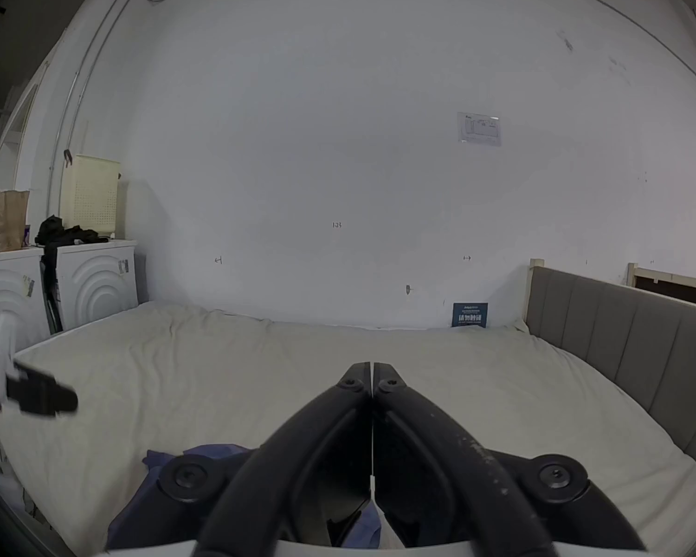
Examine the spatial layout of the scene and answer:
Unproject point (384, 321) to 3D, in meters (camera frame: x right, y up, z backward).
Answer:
(0.172, -0.205, -1.235)

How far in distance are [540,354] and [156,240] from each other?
2036 millimetres

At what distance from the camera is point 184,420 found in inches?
18.88

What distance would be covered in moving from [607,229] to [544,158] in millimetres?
597

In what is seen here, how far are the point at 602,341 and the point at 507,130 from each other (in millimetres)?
1065

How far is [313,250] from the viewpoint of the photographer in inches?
48.46

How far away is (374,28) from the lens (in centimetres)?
99.0

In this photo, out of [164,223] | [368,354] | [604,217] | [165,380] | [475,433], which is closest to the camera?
[475,433]

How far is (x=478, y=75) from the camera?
0.97m

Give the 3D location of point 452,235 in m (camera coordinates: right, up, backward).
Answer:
(0.477, 0.193, -1.132)

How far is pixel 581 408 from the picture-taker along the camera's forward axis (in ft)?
1.41

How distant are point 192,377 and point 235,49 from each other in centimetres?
173.1

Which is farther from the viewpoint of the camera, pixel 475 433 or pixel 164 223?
pixel 164 223

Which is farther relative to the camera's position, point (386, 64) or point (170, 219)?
point (170, 219)

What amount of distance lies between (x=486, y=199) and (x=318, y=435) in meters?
1.27

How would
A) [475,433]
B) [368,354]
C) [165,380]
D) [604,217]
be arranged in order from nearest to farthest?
[475,433] < [165,380] < [368,354] < [604,217]

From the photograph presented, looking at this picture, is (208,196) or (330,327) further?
(208,196)

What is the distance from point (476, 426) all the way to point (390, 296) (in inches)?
30.35

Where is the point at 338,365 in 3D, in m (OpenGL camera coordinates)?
(-0.035, -0.279, -0.820)

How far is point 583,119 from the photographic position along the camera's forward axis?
895mm

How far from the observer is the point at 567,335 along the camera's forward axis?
700 millimetres

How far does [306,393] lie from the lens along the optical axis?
0.66 meters

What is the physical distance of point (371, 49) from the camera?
3.349ft
